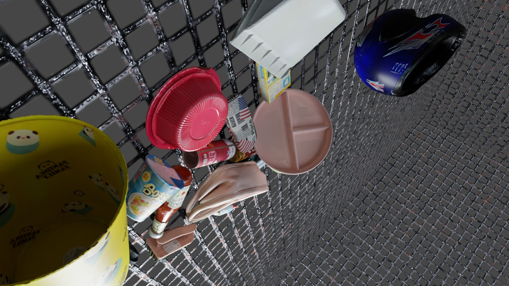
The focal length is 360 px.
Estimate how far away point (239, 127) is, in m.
0.851
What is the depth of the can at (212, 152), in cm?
86.1
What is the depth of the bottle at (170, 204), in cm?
84.6
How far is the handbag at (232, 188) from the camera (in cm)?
99.2
